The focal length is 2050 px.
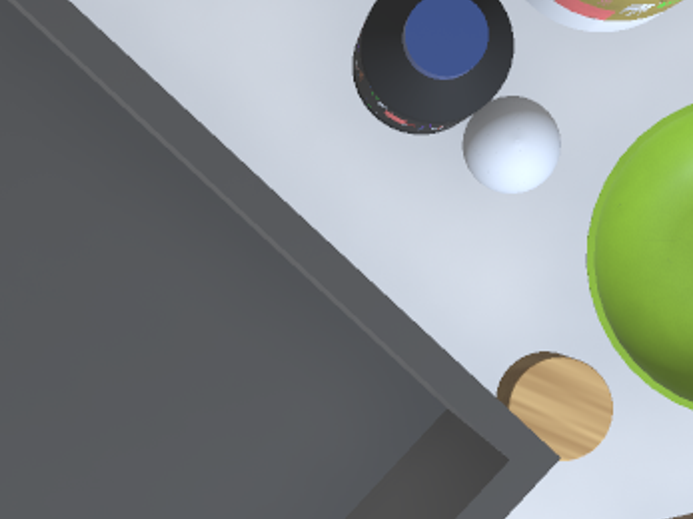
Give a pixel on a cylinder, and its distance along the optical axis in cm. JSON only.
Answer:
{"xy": [558, 402], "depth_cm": 81.0}

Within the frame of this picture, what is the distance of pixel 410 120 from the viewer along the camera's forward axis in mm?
787

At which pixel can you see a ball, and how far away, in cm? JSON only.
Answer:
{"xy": [512, 144], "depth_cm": 81.5}

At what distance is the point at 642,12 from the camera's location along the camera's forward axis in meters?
0.791

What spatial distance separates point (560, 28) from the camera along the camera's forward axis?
2.808 ft

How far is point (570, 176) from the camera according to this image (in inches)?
33.70

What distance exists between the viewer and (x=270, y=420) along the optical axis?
848mm

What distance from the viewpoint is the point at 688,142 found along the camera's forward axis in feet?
2.764
